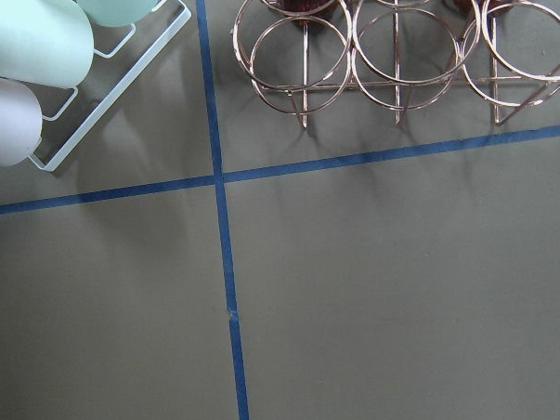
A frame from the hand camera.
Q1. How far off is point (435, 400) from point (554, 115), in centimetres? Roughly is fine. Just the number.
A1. 28

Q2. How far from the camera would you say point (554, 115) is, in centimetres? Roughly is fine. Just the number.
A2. 39

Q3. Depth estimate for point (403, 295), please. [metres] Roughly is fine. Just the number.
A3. 0.40

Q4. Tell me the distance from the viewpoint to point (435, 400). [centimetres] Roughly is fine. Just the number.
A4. 39

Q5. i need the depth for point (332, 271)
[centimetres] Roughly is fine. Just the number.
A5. 41

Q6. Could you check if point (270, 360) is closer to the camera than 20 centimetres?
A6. nope

